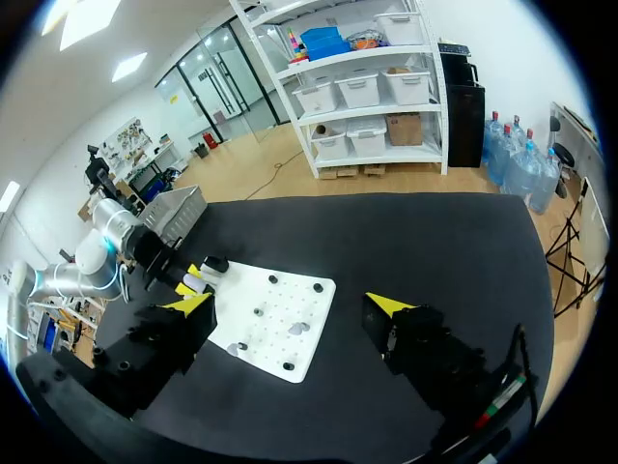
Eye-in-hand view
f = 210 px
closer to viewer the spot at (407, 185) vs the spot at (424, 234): the spot at (424, 234)
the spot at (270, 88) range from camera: 2.98m
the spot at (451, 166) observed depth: 1.30m
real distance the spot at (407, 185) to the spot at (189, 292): 1.54m
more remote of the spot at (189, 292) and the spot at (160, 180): the spot at (160, 180)
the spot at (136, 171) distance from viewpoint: 3.00m
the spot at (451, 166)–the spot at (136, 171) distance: 4.79m
